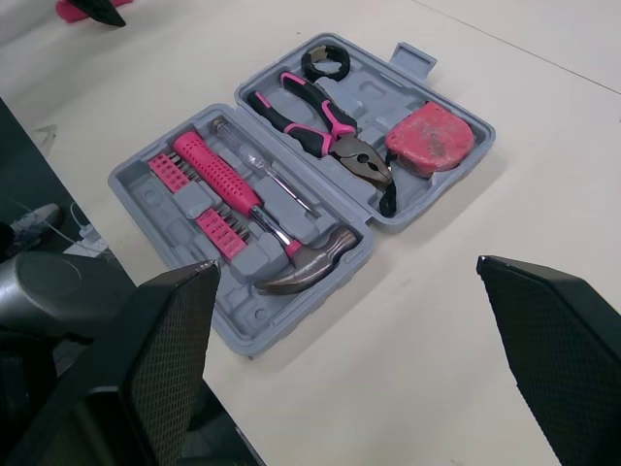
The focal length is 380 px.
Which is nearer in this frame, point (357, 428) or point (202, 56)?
point (357, 428)

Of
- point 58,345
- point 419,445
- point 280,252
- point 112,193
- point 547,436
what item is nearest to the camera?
point 547,436

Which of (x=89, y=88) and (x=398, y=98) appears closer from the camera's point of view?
(x=398, y=98)

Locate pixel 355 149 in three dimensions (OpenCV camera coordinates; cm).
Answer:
(3.3, -6.8, 30.6)

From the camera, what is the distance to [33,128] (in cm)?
38.9

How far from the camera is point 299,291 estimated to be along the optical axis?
0.258 meters

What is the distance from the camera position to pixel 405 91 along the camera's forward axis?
337 mm

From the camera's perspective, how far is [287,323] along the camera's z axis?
0.787 feet

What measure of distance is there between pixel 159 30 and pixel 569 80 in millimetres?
442

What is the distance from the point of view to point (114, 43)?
17.64 inches

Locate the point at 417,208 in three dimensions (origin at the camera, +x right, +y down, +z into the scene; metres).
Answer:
(0.073, -0.018, 0.269)

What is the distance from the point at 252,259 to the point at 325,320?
6.5cm

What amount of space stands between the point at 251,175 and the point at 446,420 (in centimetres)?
22.2

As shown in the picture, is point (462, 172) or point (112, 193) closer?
point (462, 172)

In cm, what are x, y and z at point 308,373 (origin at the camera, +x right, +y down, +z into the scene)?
(-0.4, 9.0, 24.7)

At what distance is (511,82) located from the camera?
0.352 m

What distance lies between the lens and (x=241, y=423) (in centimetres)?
23.5

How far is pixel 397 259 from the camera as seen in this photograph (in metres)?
0.277

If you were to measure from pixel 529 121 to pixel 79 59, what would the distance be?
1.591 feet

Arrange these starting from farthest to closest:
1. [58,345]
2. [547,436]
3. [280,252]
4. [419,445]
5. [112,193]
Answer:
1. [58,345]
2. [112,193]
3. [280,252]
4. [419,445]
5. [547,436]

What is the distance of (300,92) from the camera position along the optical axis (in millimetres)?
350

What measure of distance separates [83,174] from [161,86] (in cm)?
12.3

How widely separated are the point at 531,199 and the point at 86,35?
524mm
